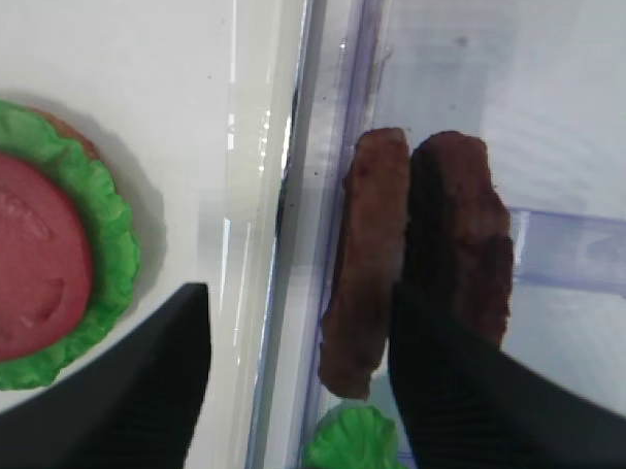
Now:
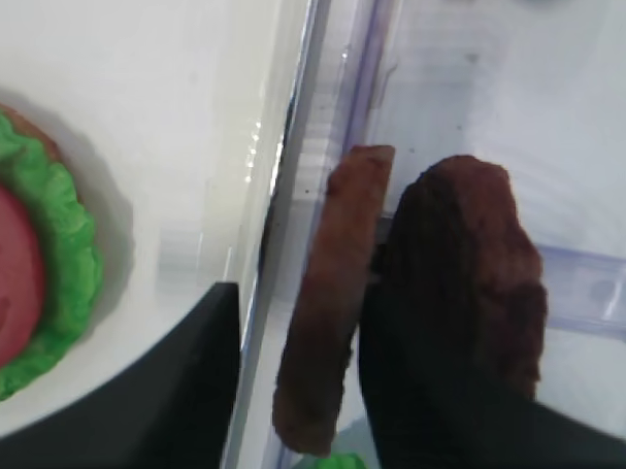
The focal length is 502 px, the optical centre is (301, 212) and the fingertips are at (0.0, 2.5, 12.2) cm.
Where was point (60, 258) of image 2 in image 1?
[104, 242]
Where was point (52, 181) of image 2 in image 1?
[92, 176]
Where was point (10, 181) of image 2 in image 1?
[57, 178]
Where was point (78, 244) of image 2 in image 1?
[119, 230]
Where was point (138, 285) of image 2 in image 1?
[173, 263]
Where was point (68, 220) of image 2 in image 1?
[108, 209]
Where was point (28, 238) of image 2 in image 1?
[76, 226]
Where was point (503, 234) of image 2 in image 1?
[477, 196]
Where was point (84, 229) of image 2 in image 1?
[122, 216]
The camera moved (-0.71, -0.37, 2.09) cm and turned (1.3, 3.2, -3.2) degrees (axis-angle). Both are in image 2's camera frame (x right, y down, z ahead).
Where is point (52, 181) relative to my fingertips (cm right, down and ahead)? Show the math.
In image 1: (92, 176)
Lens distortion: small
With the camera's turn undone = (92, 176) rotated by (-1.3, -3.2, 3.2) degrees = (61, 174)
Parallax in x = 61 - 52 = 9 px, too small to triangulate
Estimated depth ~ 16.3 cm
Right of the camera = (x - centre x) * depth / focal length = (52 - 301) * 16.3 / 502 = -8.1 cm
Down from the camera = (y - centre y) * depth / focal length = (181 - 212) * 16.3 / 502 = -1.0 cm
Offset = (right, down, depth) - fingertips = (-8.1, -1.0, 16.3) - (0.0, 2.5, 12.2) = (-8.1, -3.5, 4.1) cm
Between the fingers? no
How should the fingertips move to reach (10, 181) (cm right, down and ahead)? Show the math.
In image 1: (57, 178)
Lens distortion: small
With the camera's turn undone = (57, 178) rotated by (-1.3, -3.2, 3.2) degrees = (24, 174)
Parallax in x = 24 - 10 = 14 px
Pixels from centre = 24 - 301 = -277 px
Depth = (focal length * move right - pixels from centre * move ahead) / parallax = (502 * (-0.71) - (-277) * 2.09) / 14 = (-356.42 - (-578.93)) / 14 = 222.51 / 14 = 15.9 cm
Right of the camera = (x - centre x) * depth / focal length = (10 - 301) * 15.9 / 502 = -9.2 cm
Down from the camera = (y - centre y) * depth / focal length = (181 - 212) * 15.9 / 502 = -1.0 cm
Offset = (right, down, depth) - fingertips = (-9.2, -1.0, 15.9) - (0.0, 2.5, 12.2) = (-9.2, -3.5, 3.7) cm
Between the fingers? no
